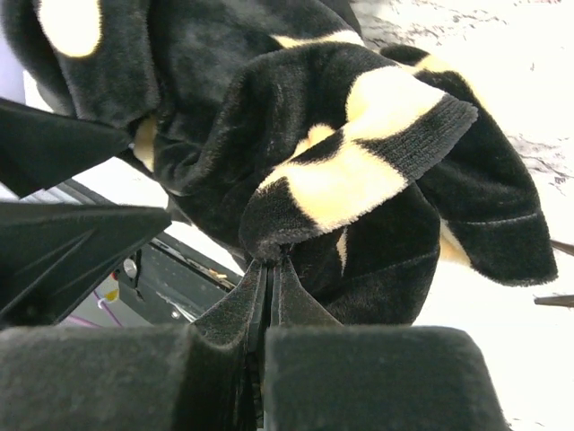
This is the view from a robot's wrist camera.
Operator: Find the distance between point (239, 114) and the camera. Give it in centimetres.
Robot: roughly 19.7cm
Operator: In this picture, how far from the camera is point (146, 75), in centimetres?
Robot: roughly 21.5cm
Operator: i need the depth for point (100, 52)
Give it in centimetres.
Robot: roughly 20.3cm
